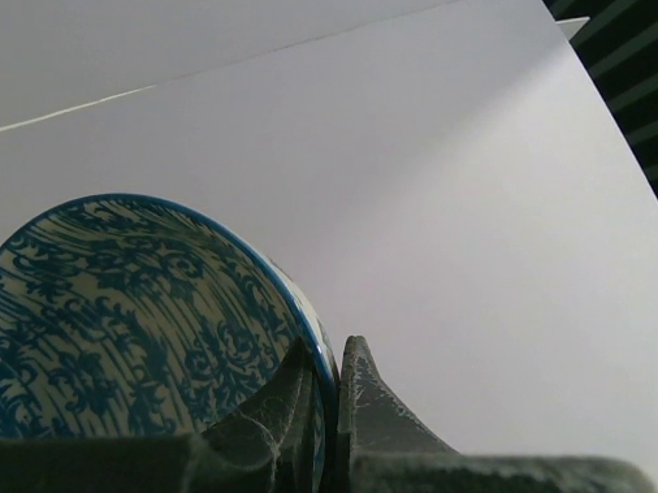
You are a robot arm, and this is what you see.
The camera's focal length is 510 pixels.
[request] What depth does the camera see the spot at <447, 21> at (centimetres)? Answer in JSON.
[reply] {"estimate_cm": 67.6}
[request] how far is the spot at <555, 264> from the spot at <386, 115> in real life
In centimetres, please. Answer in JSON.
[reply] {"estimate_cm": 29.2}
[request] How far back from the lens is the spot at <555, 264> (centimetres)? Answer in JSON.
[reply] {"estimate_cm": 64.3}
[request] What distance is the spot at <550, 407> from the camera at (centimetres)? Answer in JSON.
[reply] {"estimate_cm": 59.8}
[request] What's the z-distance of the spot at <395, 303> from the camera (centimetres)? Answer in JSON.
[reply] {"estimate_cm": 57.4}
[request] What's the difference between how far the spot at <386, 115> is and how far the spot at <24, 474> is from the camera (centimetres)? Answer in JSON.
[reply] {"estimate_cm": 58.9}
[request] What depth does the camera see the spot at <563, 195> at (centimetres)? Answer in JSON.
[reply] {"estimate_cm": 67.1}
